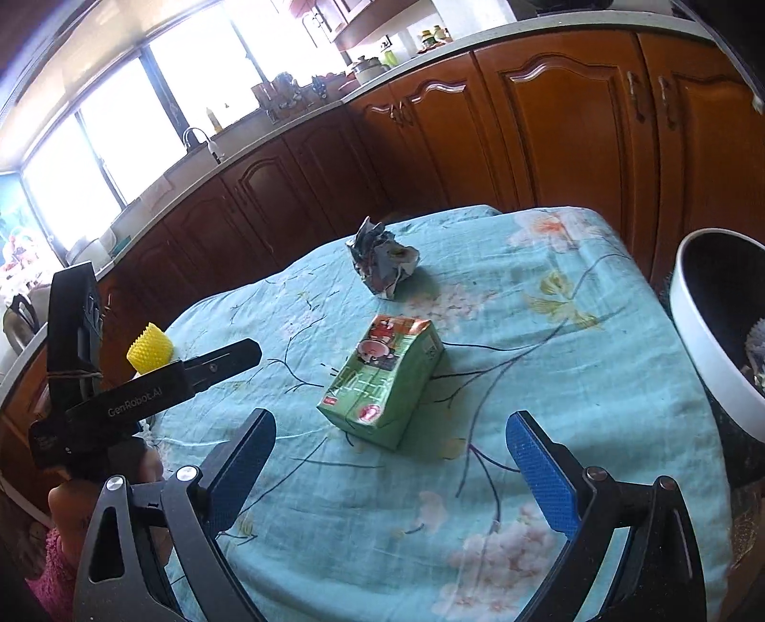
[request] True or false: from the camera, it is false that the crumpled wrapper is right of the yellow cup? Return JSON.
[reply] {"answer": "false"}
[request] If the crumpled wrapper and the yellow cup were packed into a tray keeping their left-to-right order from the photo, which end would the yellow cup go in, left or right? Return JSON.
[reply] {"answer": "left"}
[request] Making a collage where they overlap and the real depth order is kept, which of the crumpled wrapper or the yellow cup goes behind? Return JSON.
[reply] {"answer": "the yellow cup"}
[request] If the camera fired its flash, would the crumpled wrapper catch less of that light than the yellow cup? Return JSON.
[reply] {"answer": "no"}
